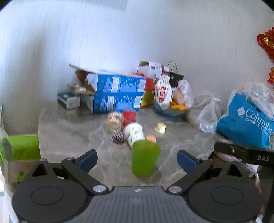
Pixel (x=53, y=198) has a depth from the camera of 4.4 cm.
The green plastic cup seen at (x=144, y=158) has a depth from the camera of 29.6 cm.
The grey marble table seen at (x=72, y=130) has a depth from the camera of 46.5 cm.
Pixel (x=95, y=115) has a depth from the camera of 62.8 cm.
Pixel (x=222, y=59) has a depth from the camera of 79.3 cm.
